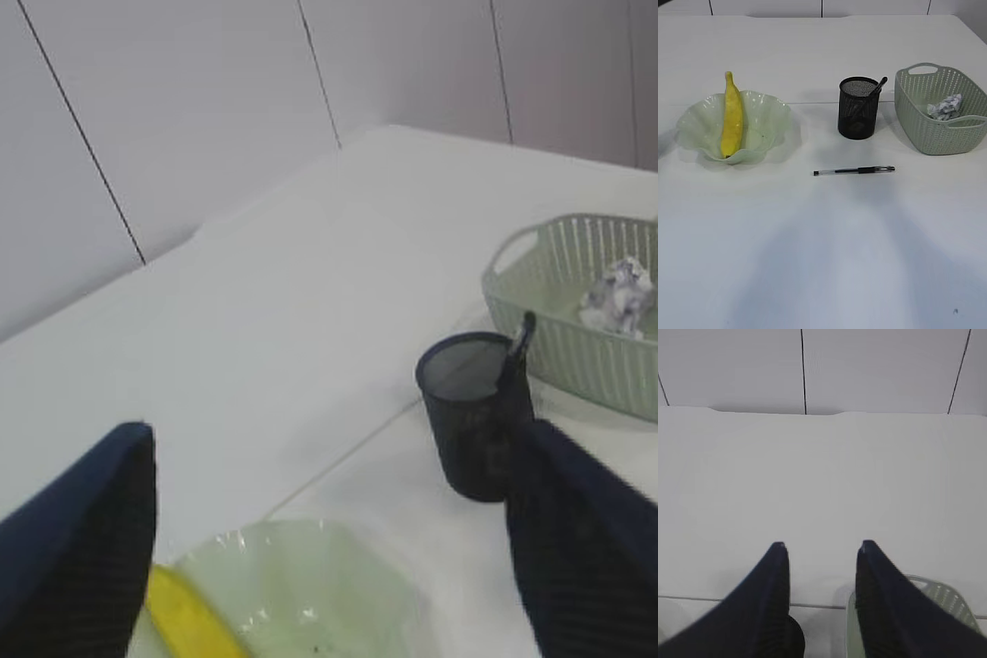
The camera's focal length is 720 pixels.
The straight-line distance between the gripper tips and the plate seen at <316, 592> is 0.443 meters.
